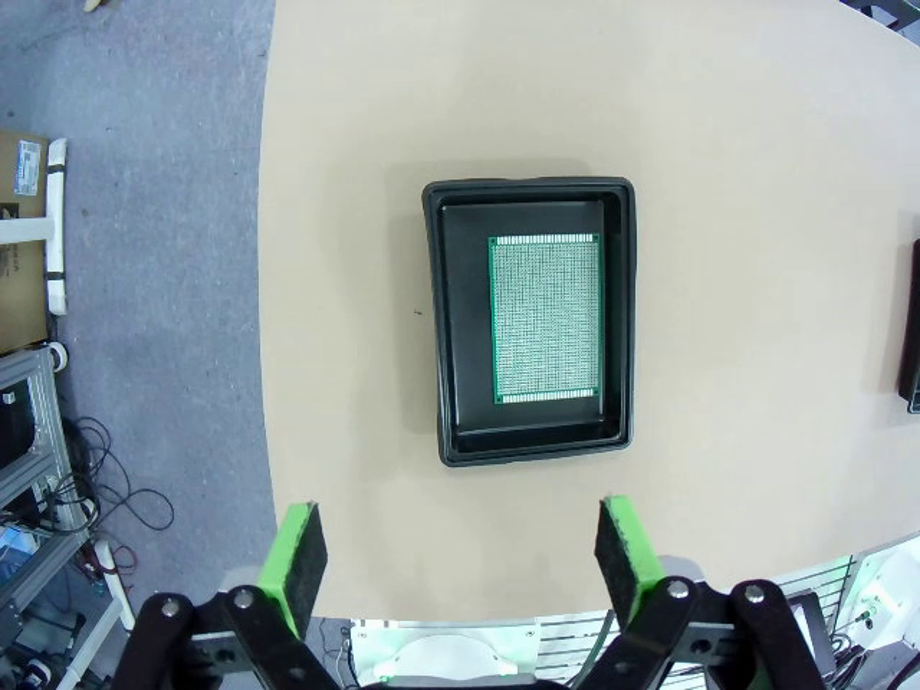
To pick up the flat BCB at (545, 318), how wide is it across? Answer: 0.079 meters
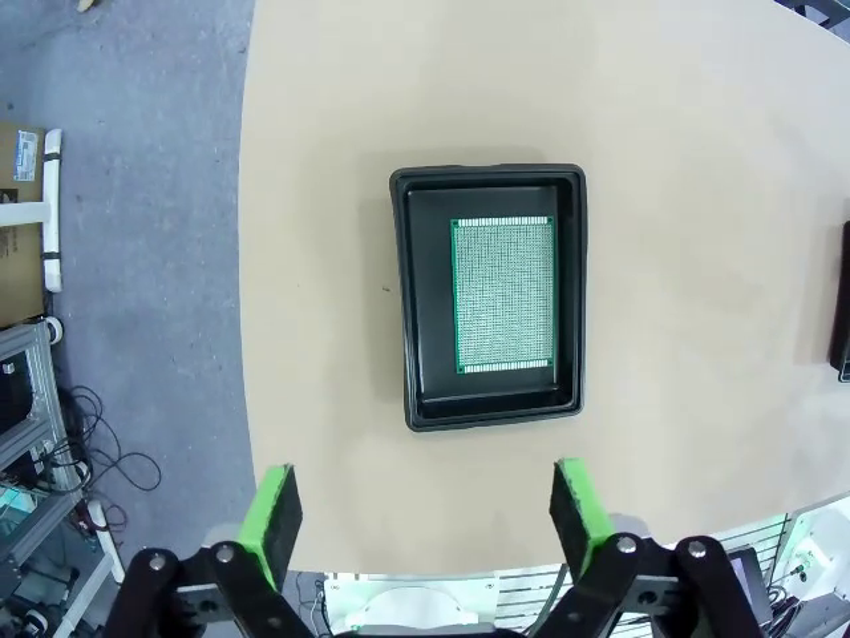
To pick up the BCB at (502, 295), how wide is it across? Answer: 0.079 meters
